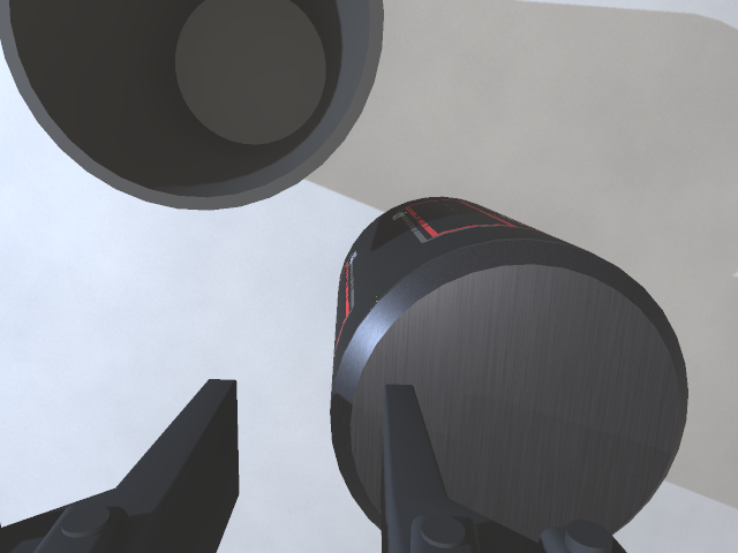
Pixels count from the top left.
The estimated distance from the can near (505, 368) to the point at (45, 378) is 19 centimetres.
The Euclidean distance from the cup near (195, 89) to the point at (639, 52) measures 16 centimetres.
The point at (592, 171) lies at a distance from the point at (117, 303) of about 19 centimetres.
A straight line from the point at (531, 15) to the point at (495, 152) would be 5 centimetres long.
